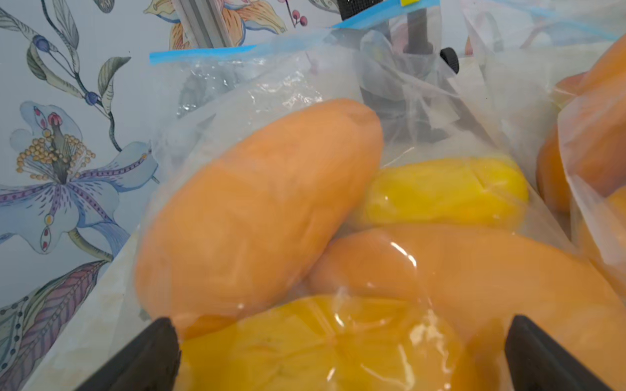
<question>From the camera, how far is the point at (91, 102) in millimeters? Return JSON.</question>
<answer>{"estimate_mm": 346}</answer>
<question>Camera distance of the point at (589, 354) in millimeters? Return JSON.</question>
<answer>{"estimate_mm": 101}</answer>
<question>Need depth of the point at (521, 379) from the camera. Use millimeters. Return JSON.</question>
<answer>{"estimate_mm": 91}</answer>
<question>Determine whether the point at (12, 250) is positioned farther from the camera than the point at (126, 192). Return JSON.</question>
<answer>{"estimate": false}</answer>
